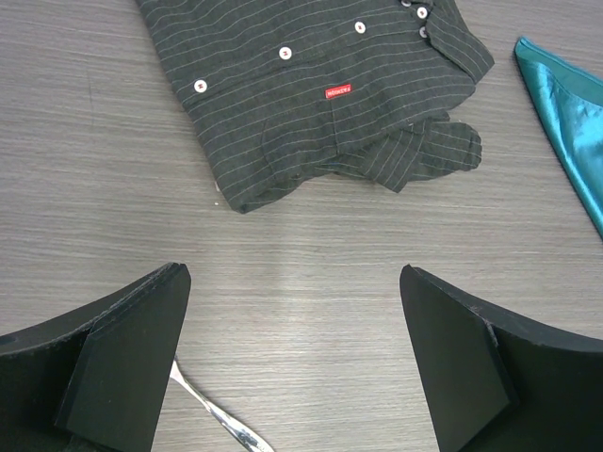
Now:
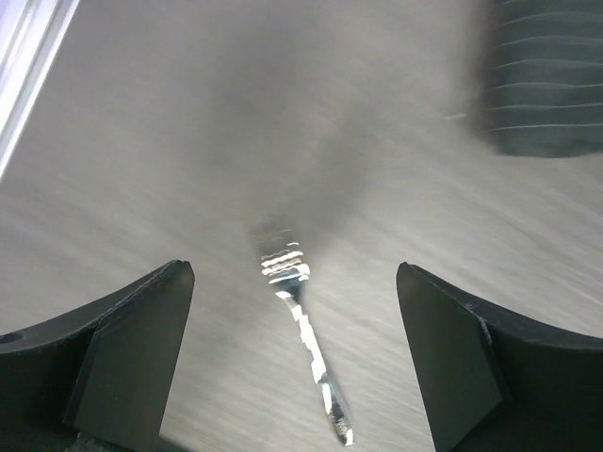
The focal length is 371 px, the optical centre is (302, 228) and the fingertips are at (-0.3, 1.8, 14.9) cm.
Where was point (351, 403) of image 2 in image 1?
[258, 428]
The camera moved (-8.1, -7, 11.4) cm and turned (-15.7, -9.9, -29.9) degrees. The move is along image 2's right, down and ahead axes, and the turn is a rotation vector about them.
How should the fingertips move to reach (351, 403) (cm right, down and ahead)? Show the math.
Match in image 1: (258, 428)
Lens distortion: small
With the camera's turn undone = (258, 428) rotated by (15.7, 9.9, 29.9) degrees = (262, 286)
Shift in y = 286 - 403 = -117 px
Pixels from centre = 286 - 228 = 58 px
Depth = (focal length * move down - pixels from centre * move ahead) / shift = (371 * (-7) - 58 * 11.4) / (-117) = (-2597 - 661.2) / (-117) = -3258.2 / (-117) = 27.8 cm
Right of the camera ≈ 3.8 cm
Down from the camera ≈ 13.3 cm
From the fingertips = (right, down, depth) - fingertips = (3.8, 13.3, 27.8) - (-0.3, 1.8, 14.9) = (4.1, 11.5, 12.9) cm
Between the fingers? no
